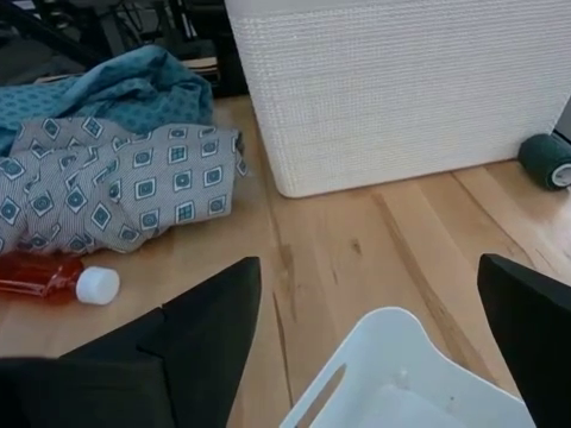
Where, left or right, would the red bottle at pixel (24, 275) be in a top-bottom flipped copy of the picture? left
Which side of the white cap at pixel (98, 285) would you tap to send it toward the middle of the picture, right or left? left
